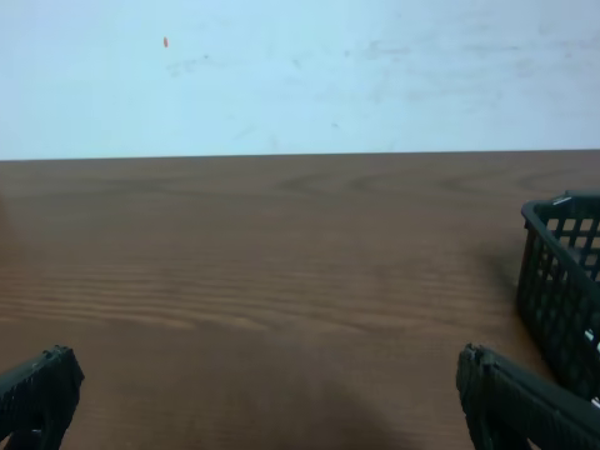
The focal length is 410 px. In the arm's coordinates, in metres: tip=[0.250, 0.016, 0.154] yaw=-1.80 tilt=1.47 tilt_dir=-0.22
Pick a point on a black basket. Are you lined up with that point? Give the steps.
Black basket: at (579, 236)
Where the gripper would land, going straight down: below the image
Offset right in the image: about 0.237 m
Offset up in the image: about 0.198 m
Image right, in the arm's axes = (cos(yaw), sin(yaw)) = (cos(-1.80), sin(-1.80)) = (-0.227, -0.974)
Image up, in the arm's axes = (-sin(yaw), cos(yaw)) = (0.974, -0.227)
Move = offset right * image right + offset up * image up = 0.237 * (-0.227, -0.974) + 0.198 * (0.974, -0.227) = (0.139, -0.276) m
New position = tip + move = (0.250, 0.016) + (0.139, -0.276) = (0.389, -0.260) m
Distance to move = sqrt(0.139^2 + (-0.276)^2) = 0.309 m
Lined up (within 0.02 m)? 0.309 >= 0.02, so no
